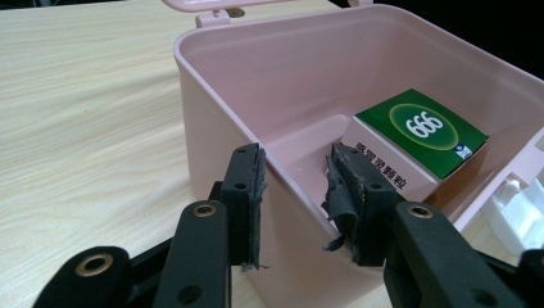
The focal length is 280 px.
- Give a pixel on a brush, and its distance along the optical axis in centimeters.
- No brush visible.
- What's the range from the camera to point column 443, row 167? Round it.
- 19 cm.
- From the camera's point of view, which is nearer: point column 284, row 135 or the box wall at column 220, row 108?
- The box wall at column 220, row 108.
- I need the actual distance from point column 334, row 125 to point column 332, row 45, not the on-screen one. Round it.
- 9 cm.
